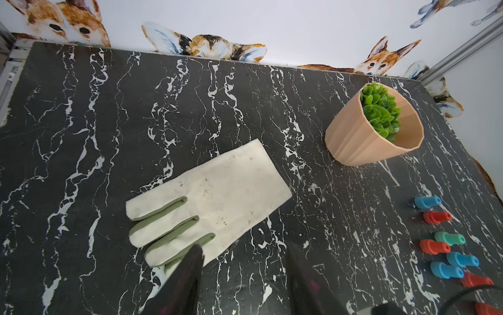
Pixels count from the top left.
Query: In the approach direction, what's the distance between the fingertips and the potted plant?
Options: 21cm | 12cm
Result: 21cm
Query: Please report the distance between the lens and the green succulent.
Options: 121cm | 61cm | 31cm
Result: 31cm
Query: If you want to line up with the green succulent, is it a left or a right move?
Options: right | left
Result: right
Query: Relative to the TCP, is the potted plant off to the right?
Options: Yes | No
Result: Yes
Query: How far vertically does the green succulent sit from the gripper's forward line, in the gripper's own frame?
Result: up by 1cm
